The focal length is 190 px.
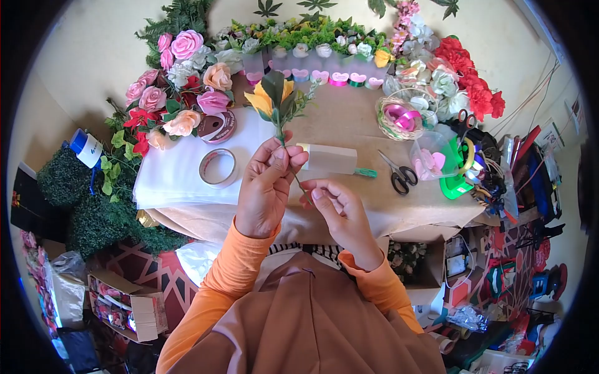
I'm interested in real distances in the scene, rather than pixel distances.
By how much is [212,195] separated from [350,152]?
11.21 inches

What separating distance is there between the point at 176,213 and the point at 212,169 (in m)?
0.187

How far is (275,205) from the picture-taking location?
25.0 centimetres

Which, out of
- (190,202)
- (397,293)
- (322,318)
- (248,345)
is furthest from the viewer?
(190,202)

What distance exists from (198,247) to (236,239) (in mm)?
568

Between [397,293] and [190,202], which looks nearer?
[397,293]

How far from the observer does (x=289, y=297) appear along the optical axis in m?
0.259

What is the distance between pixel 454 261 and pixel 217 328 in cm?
108.2

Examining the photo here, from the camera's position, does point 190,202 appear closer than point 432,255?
Yes

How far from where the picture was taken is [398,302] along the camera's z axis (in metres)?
0.282

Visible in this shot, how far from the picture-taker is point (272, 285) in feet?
1.128

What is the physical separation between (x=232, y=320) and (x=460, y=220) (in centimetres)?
61.3

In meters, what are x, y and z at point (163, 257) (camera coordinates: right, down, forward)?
(-0.758, 0.389, 0.799)

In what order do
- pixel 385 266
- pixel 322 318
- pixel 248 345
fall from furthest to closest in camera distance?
1. pixel 385 266
2. pixel 322 318
3. pixel 248 345

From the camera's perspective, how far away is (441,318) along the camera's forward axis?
2.293 feet

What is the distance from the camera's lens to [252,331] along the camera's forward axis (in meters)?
0.187

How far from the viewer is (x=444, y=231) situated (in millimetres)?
616

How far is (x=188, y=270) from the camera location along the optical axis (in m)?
0.615

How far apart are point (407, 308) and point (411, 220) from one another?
8.55 inches

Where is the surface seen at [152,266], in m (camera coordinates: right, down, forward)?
(-0.842, 0.457, 0.771)

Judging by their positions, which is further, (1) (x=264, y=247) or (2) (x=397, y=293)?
(2) (x=397, y=293)

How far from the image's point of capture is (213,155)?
0.380m

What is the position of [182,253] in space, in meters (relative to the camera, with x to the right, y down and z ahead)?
(-0.472, 0.265, 0.622)
